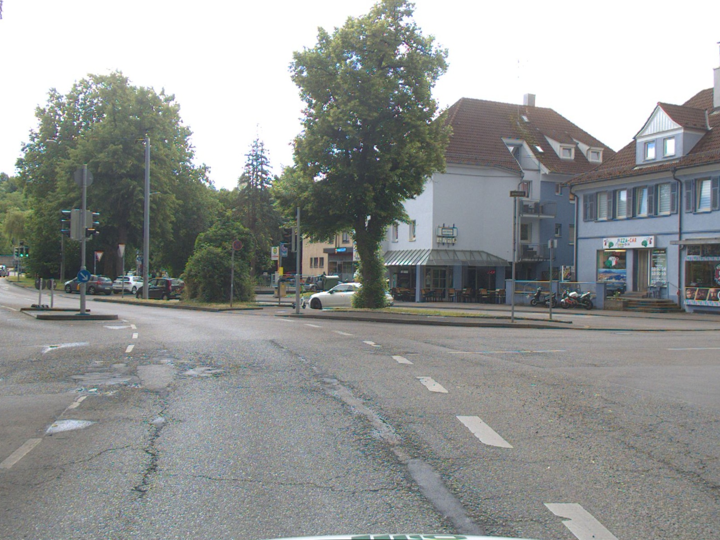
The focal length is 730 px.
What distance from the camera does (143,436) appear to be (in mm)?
7046

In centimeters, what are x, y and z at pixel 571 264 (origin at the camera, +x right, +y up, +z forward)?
(1531, 38, 5238)

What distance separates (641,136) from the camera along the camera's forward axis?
4094cm

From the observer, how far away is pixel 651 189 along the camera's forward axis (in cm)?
3977

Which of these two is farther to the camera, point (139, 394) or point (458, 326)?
point (458, 326)

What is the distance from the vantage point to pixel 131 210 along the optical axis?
63725 millimetres

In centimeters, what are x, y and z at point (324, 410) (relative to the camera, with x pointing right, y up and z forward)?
(-40, -151, 822)

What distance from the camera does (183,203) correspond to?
263ft

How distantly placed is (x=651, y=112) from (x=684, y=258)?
8.12 meters

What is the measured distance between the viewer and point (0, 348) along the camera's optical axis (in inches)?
594

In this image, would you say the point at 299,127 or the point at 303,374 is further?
the point at 299,127

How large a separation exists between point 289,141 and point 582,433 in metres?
21.1

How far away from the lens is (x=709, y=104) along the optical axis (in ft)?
136

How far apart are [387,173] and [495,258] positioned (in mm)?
22391

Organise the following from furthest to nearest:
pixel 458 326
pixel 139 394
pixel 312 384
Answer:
pixel 458 326 > pixel 312 384 > pixel 139 394

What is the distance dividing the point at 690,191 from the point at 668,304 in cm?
573

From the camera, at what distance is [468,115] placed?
175 feet

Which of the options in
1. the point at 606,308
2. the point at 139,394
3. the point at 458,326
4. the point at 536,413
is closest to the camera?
the point at 536,413

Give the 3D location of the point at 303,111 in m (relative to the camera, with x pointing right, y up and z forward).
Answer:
(-2.30, 6.19, 29.85)

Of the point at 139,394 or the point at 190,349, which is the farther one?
the point at 190,349

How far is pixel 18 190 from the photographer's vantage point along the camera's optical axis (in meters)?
73.9

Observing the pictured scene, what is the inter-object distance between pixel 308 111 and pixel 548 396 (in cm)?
2216

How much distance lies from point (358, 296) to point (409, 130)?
25.4 feet
